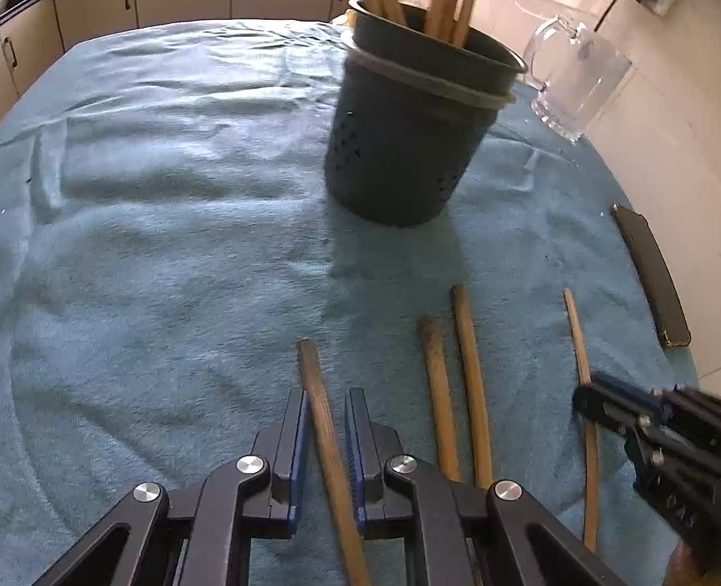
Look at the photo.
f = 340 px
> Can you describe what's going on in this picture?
A gripper's open jaws are on either side of a thin wooden stick on a cloth-covered table, with more sticks lying nearby and others standing in a dark container, while a second gripper reaches in from the right.
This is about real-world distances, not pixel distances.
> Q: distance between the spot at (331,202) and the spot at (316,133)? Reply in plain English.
The 3D distance between the spot at (331,202) and the spot at (316,133) comes to 0.063 m.
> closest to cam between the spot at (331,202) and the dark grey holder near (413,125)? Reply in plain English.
The nearer to the camera, of the spot at (331,202) and the dark grey holder near (413,125), is the dark grey holder near (413,125).
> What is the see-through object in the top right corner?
A clear mug with a handle
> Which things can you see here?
Wooden sticks, a dark cup-like container, a clear mug, a dark flat rectangular object, a blue cloth, cabinets and two black grippers.
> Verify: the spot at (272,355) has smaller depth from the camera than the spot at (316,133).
yep
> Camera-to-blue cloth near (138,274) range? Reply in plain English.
Looking through the camera, the blue cloth near (138,274) is about 0.129 m away.
